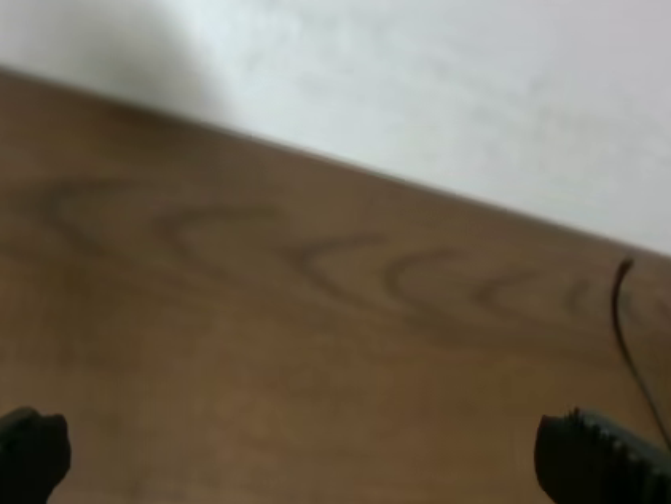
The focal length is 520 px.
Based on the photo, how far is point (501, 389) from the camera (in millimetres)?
494

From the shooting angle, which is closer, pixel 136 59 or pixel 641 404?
pixel 136 59

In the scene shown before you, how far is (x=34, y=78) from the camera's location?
374 mm

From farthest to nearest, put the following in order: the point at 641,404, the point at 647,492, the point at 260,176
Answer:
the point at 641,404, the point at 260,176, the point at 647,492

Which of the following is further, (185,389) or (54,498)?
(185,389)

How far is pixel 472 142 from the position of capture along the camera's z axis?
0.46 meters

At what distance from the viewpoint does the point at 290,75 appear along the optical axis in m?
0.38

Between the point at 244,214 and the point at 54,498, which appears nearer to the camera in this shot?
the point at 54,498

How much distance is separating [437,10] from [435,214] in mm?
233

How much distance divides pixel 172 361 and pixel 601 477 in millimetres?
316

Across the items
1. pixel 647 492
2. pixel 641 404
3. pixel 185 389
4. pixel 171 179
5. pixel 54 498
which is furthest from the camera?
pixel 641 404

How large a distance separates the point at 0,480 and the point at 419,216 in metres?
0.47

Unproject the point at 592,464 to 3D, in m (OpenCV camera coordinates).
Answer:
(0.043, 0.036, 0.088)

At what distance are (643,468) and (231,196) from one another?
37.8cm

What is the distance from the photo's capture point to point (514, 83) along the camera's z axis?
1.290 ft

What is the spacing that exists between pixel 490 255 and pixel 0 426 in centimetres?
51.5

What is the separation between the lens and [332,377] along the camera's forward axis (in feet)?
1.35

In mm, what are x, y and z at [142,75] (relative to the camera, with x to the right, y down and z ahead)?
(-144, -131, 378)

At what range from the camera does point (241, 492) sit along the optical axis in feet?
1.15

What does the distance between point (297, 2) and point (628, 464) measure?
314 mm

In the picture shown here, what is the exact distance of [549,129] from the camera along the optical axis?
44.7 centimetres

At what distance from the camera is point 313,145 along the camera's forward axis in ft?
1.53

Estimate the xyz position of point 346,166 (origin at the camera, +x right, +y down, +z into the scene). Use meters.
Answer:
(0.010, -0.081, 0.493)
